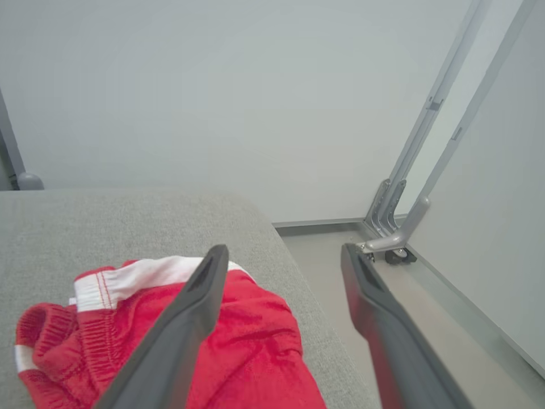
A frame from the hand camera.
Let me know how far beyond pixel (402, 36) the foot bracket at (391, 243) sits along the viewing direction. (Unit: millimeters)
Answer: 193 mm
Depth estimate for pixel (327, 385), please. (Unit: millimeters)
Answer: 197 mm
whether pixel (382, 136) is farther from the viewer than pixel (71, 80)
(yes/no)
Answer: Yes
